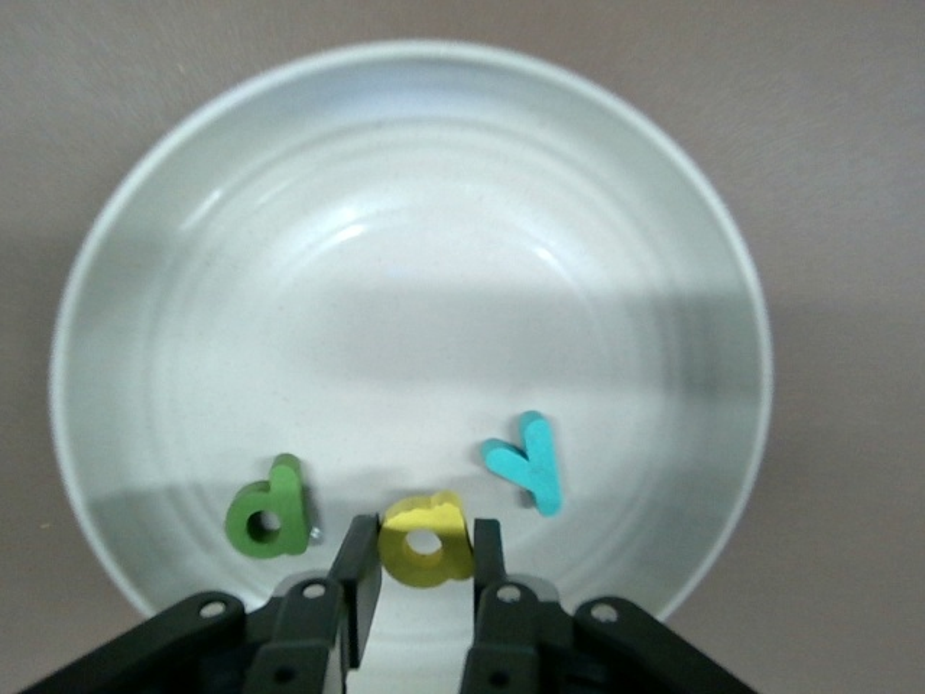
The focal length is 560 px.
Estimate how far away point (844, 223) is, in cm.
18.2
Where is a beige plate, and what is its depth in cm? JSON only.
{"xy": [418, 291], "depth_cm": 16.9}
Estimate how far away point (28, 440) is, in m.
0.17
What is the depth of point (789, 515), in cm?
20.5
